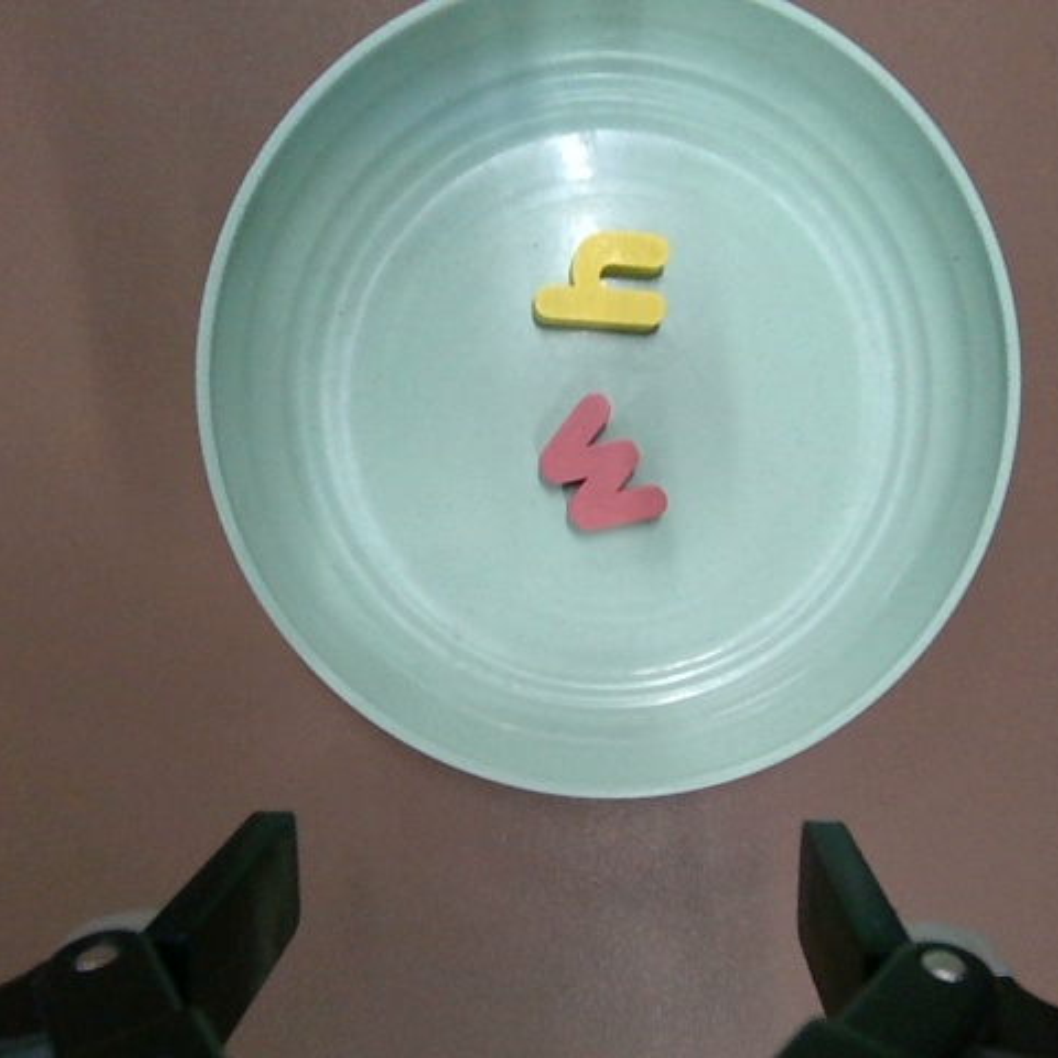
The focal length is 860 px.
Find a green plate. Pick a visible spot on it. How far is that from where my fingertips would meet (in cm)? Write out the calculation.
Where the fingertips would meet: at (550, 861), depth ≈ 16.4 cm
Green plate: at (821, 397), depth ≈ 23.1 cm
Ahead = object depth - fingertip depth = 23.1 - 16.4 = 6.7 cm
Right of the fingertips ≈ 6.9 cm
Down from the fingertips ≈ -10.0 cm
Total distance = √(ahead² + right² + down²) = √(6.7² + 6.9² + (-10.0)²) = 13.9 cm
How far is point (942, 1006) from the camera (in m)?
0.10
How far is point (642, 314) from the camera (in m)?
0.22
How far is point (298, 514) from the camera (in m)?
0.21
